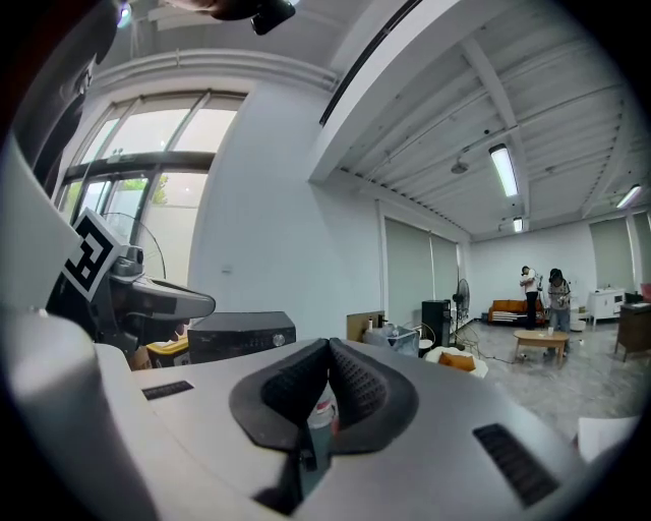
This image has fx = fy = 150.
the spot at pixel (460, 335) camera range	280 cm
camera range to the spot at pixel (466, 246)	426 cm
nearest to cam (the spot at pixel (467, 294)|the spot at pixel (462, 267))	The spot at pixel (467, 294)
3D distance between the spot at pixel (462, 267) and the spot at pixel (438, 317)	318 cm
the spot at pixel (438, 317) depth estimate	226 cm
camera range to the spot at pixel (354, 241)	211 cm
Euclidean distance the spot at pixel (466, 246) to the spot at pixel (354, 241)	491 cm
